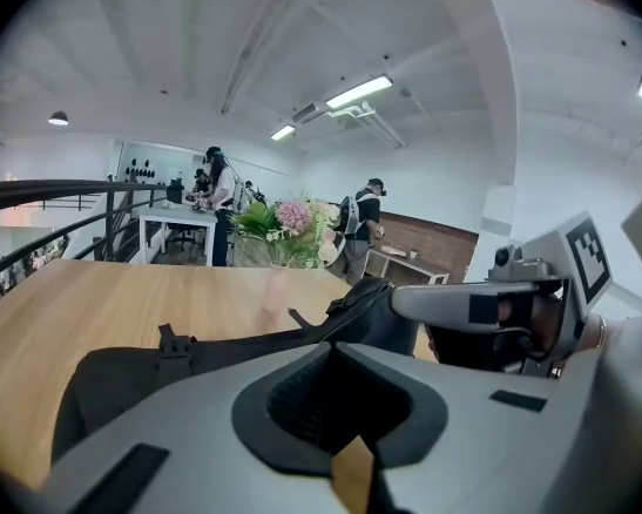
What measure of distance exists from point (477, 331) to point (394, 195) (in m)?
3.52

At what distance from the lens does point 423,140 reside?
2598 millimetres

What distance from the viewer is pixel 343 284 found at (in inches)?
30.95

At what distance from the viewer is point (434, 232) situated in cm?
259.2

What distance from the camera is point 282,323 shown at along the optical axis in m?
0.42

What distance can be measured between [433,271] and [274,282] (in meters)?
2.49

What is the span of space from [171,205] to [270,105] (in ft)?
11.93

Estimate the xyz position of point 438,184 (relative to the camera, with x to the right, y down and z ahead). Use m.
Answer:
(1.937, -1.211, 2.487)

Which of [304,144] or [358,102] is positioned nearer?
[358,102]

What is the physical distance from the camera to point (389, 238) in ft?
10.66

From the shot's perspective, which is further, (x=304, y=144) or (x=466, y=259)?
(x=304, y=144)

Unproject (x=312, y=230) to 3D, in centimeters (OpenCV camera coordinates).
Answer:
(-1.6, -5.2, 34.8)

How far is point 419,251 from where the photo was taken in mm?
2799

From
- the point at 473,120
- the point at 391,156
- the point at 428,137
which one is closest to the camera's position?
the point at 473,120

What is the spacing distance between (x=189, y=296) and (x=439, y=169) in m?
3.48

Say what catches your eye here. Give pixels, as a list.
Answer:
- bag (130,371)

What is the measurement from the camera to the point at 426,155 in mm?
2590

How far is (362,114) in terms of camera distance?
2259 millimetres
